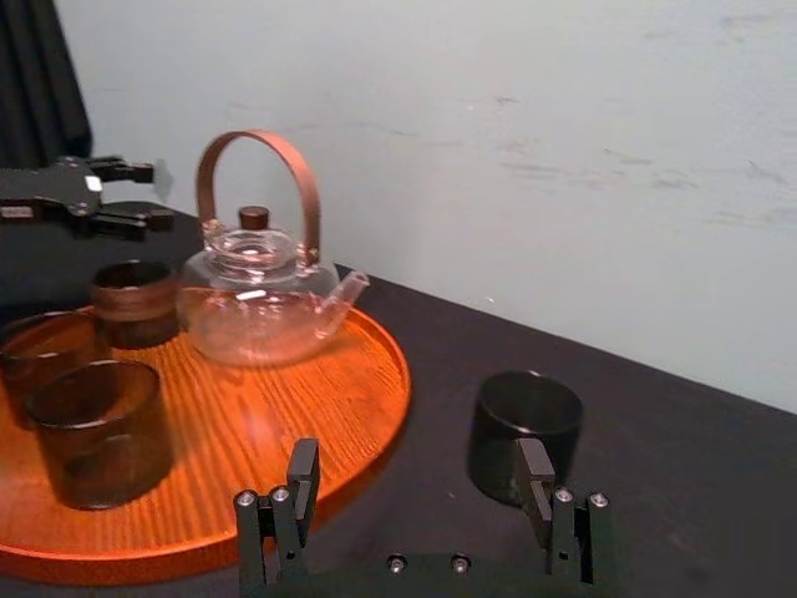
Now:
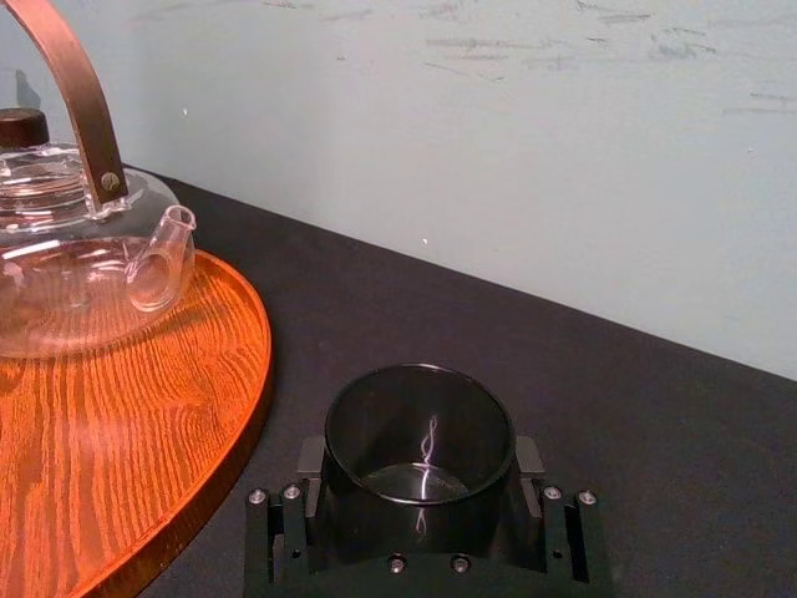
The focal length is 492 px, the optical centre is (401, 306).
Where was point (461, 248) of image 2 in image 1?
[518, 305]
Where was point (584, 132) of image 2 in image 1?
[610, 229]
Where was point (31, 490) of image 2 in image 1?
[283, 439]
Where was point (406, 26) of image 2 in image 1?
[487, 154]
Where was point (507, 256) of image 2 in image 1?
[554, 311]
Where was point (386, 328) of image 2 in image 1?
[473, 358]
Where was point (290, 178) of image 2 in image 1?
[386, 250]
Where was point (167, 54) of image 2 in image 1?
hidden
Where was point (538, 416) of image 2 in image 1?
[585, 414]
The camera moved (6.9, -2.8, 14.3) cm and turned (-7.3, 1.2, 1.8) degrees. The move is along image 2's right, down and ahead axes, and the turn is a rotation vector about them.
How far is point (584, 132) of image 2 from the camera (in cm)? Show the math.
In image 1: (610, 229)
Lens distortion: small
Corrected for the turn = (610, 229) rotated by (7.3, -1.2, -1.8) degrees = (600, 157)
Shift in y = 157 - 132 = 25 px
Pixels from centre = 157 - 306 = -149 px
Depth = (focal length * move down - pixels from centre * move ahead) / shift = (492 * (-2.8) - (-149) * 14.3) / 25 = (-1377.6 - (-2130.7)) / 25 = 753.1 / 25 = 30.1 cm
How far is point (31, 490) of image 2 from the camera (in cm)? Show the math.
In image 1: (283, 439)
Lens distortion: small
Corrected for the turn = (283, 439) rotated by (7.3, -1.2, -1.8) degrees = (278, 378)
Shift in x = 278 - 31 = 247 px
Pixels from centre = 278 - 401 = -123 px
Depth = (focal length * move right - pixels from centre * move ahead) / shift = (492 * 6.9 - (-123) * 14.3) / 247 = (3394.8 - (-1758.9)) / 247 = 5153.7 / 247 = 20.9 cm
